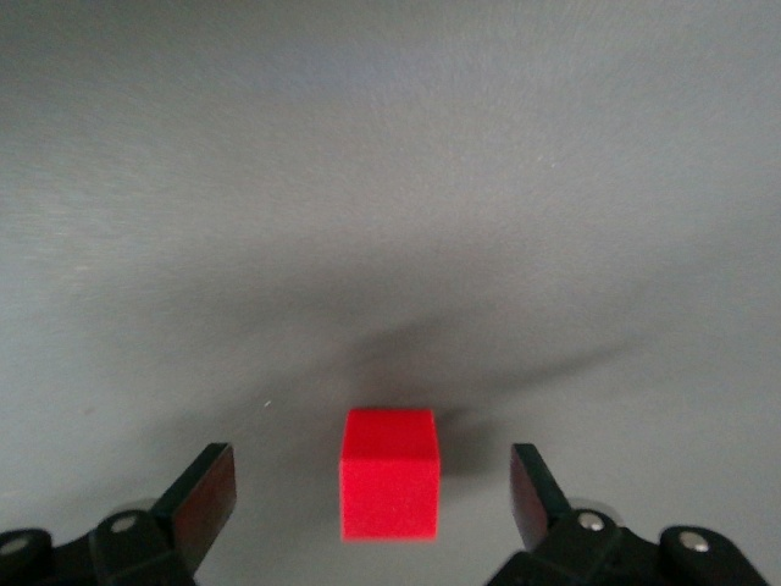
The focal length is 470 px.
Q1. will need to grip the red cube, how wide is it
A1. Probably around 3.3 cm.

